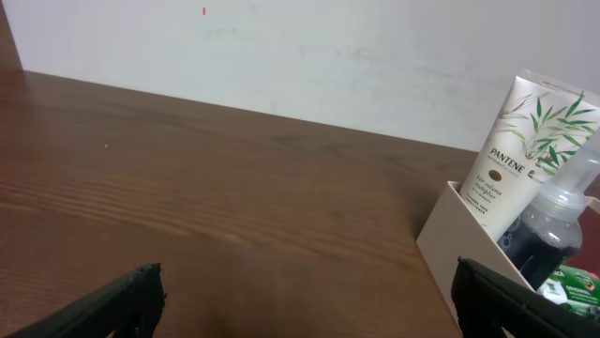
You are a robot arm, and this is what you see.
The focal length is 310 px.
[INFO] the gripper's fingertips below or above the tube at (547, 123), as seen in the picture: Below.
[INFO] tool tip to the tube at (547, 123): 24.7 centimeters.
